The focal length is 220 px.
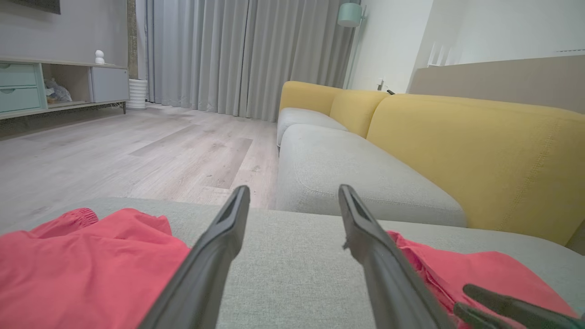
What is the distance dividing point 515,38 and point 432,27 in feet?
1.83

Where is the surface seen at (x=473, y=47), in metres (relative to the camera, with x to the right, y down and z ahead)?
(1.219, -0.859, 1.442)

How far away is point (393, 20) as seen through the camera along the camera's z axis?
209.6 cm

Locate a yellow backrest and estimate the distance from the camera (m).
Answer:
(457, 146), 0.809 m

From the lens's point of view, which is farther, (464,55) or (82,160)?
(464,55)

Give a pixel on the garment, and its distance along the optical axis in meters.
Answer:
(480, 274), 0.250 meters

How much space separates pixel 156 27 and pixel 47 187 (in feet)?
10.04

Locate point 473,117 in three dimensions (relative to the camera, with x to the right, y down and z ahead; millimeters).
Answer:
(646, -205, 774)

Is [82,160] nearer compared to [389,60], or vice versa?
[82,160]

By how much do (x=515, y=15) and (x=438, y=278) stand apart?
5.763 ft

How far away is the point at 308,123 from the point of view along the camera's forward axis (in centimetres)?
168.2

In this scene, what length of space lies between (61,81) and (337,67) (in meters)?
3.23

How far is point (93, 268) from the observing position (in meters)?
0.19

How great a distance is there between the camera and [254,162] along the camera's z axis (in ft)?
5.55

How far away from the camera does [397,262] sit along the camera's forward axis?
6.5cm

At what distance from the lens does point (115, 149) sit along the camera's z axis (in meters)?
1.46

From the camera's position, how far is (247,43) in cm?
318.2

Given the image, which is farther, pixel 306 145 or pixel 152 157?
pixel 152 157

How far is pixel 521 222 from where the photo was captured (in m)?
0.60
